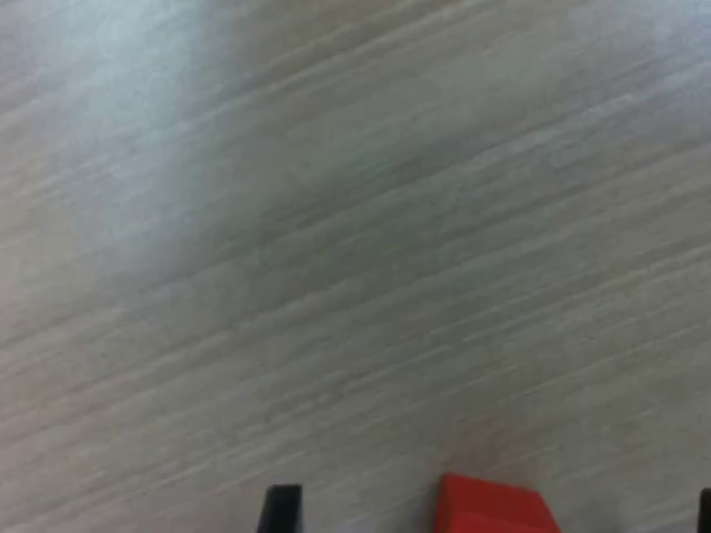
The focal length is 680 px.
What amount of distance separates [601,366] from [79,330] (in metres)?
0.135

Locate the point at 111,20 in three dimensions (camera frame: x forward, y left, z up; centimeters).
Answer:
(17.5, 6.2, 6.3)

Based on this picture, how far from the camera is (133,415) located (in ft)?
0.595

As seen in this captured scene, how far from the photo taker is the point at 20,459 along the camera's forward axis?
0.605 ft

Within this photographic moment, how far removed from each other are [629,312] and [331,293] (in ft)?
0.246

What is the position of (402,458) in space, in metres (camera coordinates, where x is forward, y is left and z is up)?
(0.178, -0.013, -0.049)

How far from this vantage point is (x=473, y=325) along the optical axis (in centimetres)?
17.4

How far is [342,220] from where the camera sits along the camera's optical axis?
0.174 meters

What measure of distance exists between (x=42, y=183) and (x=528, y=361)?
134mm

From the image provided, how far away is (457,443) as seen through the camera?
176 millimetres

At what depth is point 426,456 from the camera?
177 millimetres

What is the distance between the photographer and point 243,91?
174 millimetres

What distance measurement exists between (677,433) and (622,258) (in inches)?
1.83

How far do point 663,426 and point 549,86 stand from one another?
0.090 m

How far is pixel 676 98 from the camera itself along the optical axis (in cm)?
16.7

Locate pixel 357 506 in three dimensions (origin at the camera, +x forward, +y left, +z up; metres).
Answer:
(0.179, -0.001, -0.063)

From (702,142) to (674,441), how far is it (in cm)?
7.5

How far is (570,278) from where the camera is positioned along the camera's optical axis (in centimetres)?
17.2
